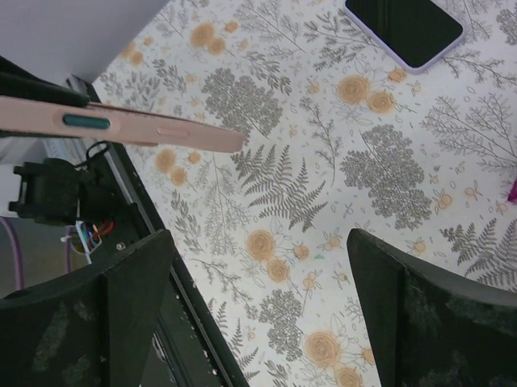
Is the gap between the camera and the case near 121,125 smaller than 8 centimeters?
Nope.
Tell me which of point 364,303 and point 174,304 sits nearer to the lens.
point 364,303
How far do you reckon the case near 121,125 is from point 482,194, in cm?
35.8
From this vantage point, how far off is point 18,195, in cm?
38.8
